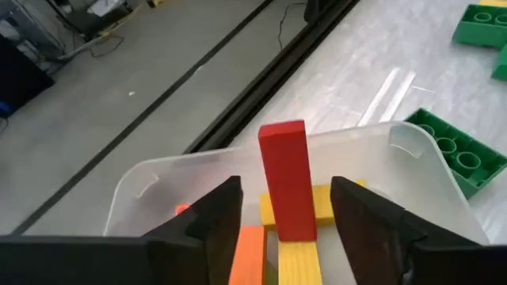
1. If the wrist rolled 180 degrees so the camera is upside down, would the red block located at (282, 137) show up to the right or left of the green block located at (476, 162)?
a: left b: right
b
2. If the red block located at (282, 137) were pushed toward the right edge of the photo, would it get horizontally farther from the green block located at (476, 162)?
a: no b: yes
a
